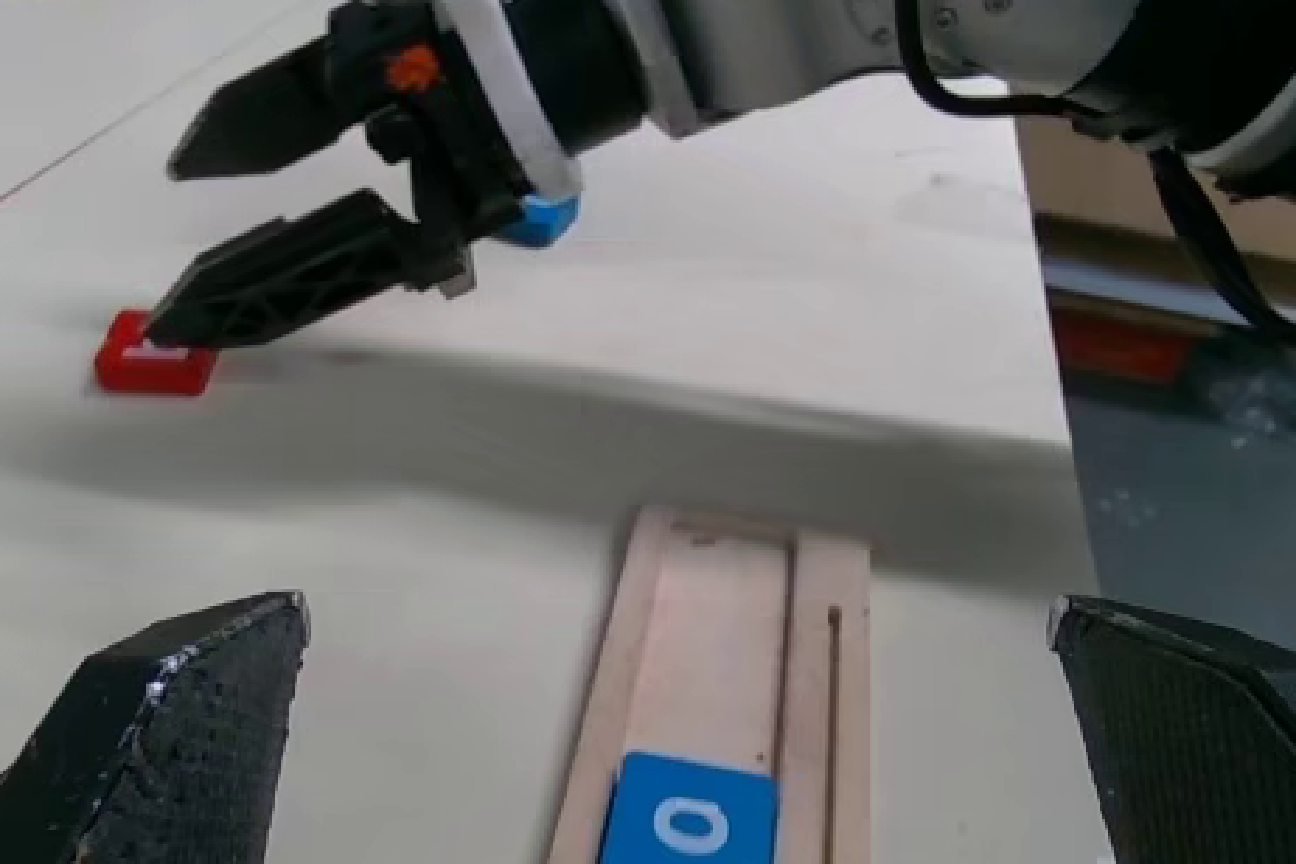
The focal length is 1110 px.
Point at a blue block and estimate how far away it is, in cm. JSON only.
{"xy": [688, 828], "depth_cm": 21.0}
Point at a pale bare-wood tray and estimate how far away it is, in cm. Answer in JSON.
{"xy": [733, 655], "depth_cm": 26.0}
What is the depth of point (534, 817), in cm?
22.1
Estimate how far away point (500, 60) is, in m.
0.254
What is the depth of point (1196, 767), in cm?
8.0
